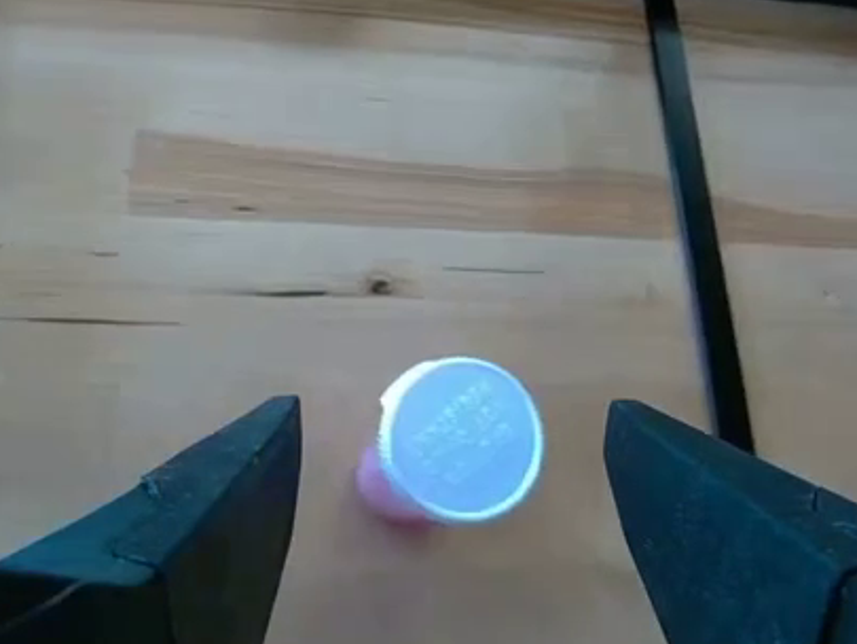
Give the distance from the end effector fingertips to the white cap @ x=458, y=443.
0.3 cm.
